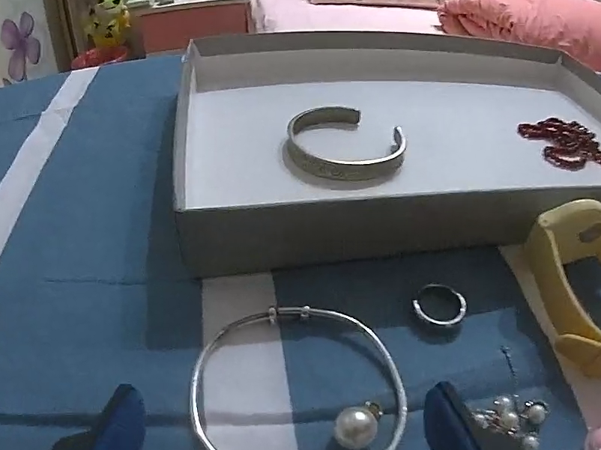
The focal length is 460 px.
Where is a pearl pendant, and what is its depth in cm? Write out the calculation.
Location: (356, 424)
Opposite edges: (350, 449), (361, 405)
Size in pixels = √((361 − 350)² + (449 − 405)²) = 45 px
Actual size ≈ 1.4 cm
Distance = focal length × actual size / size in pixels = 460 × 1.4 / 45 = 14.3 cm
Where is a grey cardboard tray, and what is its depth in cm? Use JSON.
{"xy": [273, 225], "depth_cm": 16.6}
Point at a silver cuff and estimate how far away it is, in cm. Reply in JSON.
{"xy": [315, 164], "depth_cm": 22.7}
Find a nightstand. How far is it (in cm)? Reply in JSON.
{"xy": [165, 28], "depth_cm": 167.2}
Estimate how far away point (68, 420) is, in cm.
13.9
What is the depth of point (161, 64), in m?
0.354
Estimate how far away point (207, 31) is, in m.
1.701
